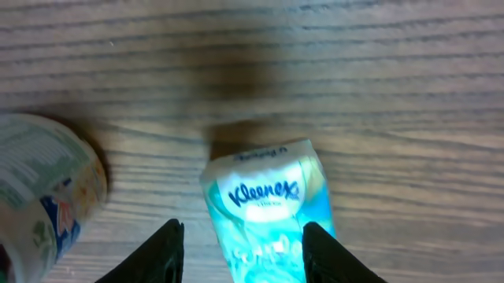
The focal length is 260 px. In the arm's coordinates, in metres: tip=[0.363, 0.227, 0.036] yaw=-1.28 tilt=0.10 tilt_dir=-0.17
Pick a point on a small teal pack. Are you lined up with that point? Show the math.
Small teal pack: pixel (264, 183)
Where the gripper would land: (247, 209)
Gap right in the picture: about 0.007 m
Gap up in the picture: about 0.012 m
Picture right, in the arm's axes = (cos(yaw), sin(yaw)) = (cos(-1.28), sin(-1.28)) = (0.287, -0.958)
Picture up, in the arm's axes = (-sin(yaw), cos(yaw)) = (0.958, 0.287)
Move = gap right * picture right + gap up * picture up = 0.007 * (0.287, -0.958) + 0.012 * (0.958, 0.287) = (0.014, -0.003) m
Goal = tip + move = (0.363, 0.227) + (0.014, -0.003) = (0.377, 0.224) m
Distance to move = sqrt(0.014^2 + (-0.003)^2) = 0.014 m
Lined up (within 0.02 m)? 0.014 < 0.02, so yes
